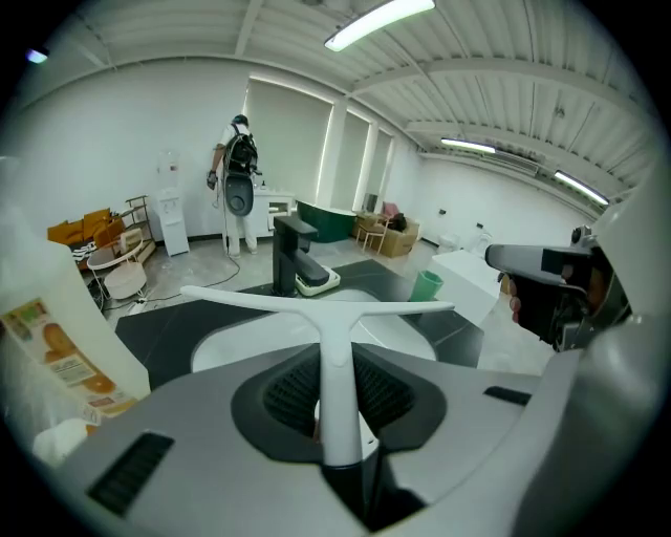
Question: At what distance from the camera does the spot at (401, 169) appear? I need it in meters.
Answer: 4.32 m.

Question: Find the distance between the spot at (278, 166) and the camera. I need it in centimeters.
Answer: 259 cm.

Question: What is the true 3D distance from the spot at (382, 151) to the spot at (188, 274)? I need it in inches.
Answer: 197 in.

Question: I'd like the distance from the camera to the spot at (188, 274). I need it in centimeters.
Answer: 155 cm.

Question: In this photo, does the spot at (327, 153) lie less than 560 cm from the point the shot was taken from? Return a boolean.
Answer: True

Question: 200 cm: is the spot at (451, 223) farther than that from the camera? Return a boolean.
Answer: True

